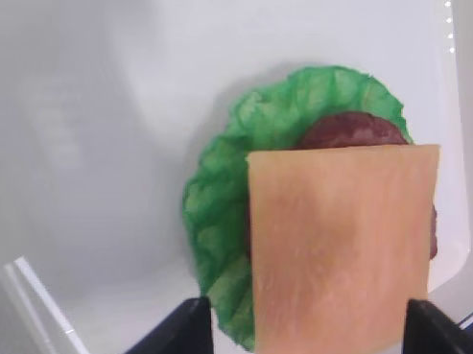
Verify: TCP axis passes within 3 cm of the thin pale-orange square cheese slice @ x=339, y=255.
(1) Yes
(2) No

1

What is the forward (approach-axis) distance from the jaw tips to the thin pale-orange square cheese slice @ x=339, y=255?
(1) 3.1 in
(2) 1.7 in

2

